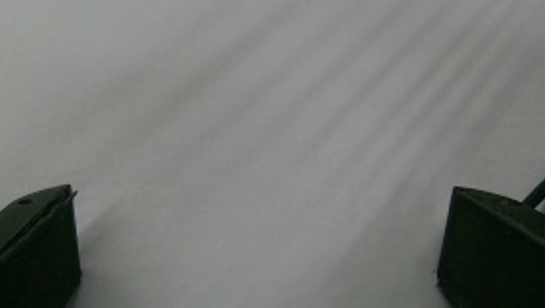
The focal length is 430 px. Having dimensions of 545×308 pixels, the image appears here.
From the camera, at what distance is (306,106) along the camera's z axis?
12.4 cm

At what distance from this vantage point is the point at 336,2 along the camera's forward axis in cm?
14.6

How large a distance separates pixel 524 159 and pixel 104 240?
0.112 meters

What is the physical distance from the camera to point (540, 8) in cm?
15.3

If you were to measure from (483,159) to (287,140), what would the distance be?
5.2cm

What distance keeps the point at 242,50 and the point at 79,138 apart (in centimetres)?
5.5

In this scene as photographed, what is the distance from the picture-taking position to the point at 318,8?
0.144m

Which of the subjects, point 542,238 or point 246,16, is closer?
point 542,238

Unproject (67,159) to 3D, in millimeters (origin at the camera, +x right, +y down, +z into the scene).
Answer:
(-55, 1, 108)

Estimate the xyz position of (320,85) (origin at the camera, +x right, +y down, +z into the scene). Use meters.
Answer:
(0.013, -0.020, 0.128)

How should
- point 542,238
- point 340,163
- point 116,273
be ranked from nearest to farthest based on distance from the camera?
point 542,238
point 116,273
point 340,163

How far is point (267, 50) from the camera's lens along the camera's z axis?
13.3 cm

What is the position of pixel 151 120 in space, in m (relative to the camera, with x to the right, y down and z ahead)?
(-0.034, -0.009, 0.116)

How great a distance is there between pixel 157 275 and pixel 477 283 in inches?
2.61

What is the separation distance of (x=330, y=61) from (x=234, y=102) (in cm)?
3.3

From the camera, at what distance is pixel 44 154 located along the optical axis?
0.108m

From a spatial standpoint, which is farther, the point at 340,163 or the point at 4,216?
the point at 340,163

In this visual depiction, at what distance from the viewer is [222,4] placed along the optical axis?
140 millimetres

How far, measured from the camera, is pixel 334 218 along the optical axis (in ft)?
0.354

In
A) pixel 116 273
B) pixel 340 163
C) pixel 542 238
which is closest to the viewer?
pixel 542 238

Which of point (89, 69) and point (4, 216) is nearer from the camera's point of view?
point (4, 216)

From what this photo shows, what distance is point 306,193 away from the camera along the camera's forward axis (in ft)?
0.362
